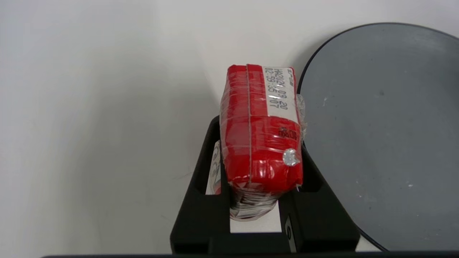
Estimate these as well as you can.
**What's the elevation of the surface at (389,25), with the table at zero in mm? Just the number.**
22

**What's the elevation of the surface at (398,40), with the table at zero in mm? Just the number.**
16

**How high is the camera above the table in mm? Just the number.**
185

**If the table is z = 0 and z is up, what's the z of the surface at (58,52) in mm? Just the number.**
0

